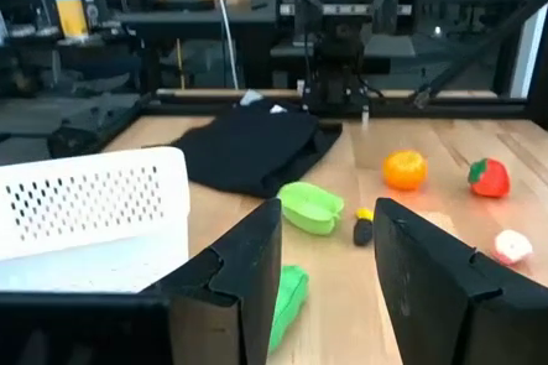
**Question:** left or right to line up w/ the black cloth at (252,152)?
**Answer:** left

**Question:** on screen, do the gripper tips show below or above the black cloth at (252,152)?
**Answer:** below

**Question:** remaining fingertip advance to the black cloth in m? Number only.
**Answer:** 0.418

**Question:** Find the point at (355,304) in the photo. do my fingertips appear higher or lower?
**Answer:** higher

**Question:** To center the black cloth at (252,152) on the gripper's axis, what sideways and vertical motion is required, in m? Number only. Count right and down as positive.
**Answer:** (-0.067, 0.141)

